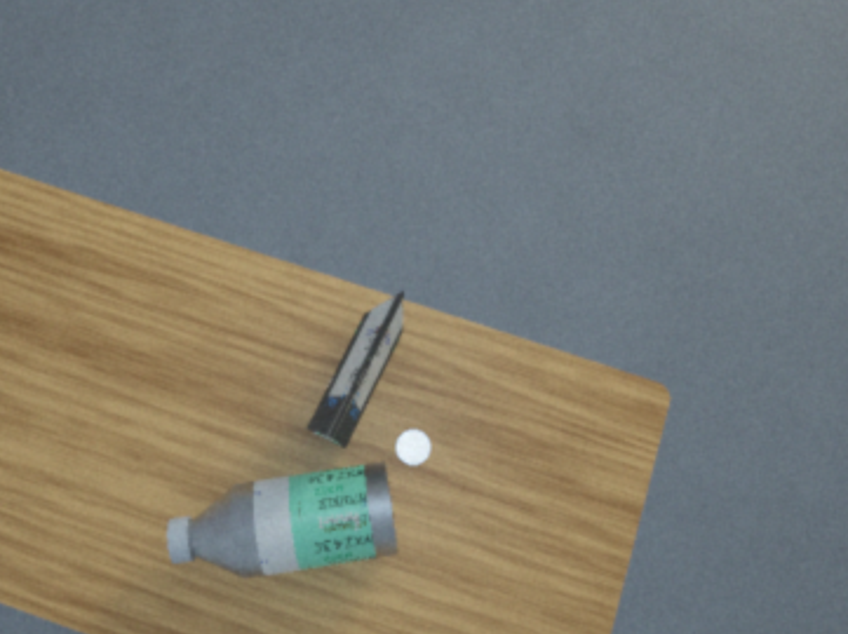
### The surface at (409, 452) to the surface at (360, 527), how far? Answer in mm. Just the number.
85

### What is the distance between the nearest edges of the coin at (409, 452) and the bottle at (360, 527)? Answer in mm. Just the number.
17

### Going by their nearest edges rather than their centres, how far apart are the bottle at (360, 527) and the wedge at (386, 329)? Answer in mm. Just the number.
14

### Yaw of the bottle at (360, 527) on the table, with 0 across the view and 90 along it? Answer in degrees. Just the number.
9

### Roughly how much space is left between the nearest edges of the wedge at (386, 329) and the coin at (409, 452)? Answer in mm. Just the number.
32

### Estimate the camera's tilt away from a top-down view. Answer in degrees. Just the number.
10

